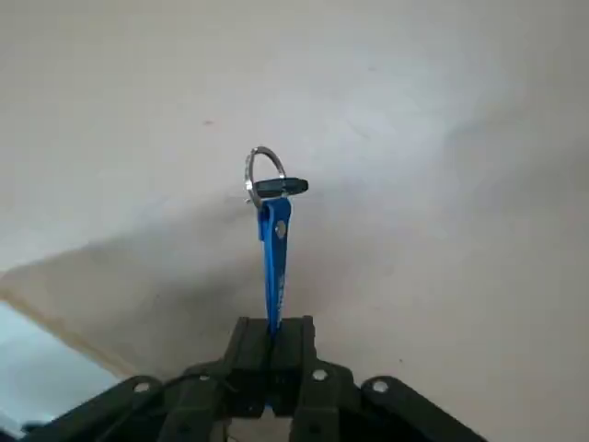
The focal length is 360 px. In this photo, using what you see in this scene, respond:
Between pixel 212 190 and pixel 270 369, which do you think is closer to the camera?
pixel 270 369

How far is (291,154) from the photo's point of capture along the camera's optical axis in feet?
1.173

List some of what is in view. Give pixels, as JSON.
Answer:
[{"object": "bright blue strap", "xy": [274, 258]}, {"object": "thin silver metal ring", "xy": [248, 175]}]

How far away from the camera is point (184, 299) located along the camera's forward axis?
1.259 feet

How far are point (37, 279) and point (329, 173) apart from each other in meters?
0.339

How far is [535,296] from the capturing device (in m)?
0.366

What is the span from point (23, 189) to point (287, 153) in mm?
284

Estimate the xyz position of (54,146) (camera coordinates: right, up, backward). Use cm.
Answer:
(-25.2, 8.1, -36.7)

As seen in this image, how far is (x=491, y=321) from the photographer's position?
372 mm

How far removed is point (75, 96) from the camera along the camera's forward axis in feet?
1.177

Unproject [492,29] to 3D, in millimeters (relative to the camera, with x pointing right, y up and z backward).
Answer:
(185, 185, -333)

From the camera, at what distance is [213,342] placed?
389 mm

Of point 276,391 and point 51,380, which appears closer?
point 276,391

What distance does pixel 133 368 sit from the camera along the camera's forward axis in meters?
0.397

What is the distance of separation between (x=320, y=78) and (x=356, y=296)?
22.3 cm

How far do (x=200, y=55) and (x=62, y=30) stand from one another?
0.460 ft

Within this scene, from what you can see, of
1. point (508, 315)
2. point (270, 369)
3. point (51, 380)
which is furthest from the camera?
point (508, 315)

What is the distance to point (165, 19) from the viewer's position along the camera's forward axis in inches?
13.57
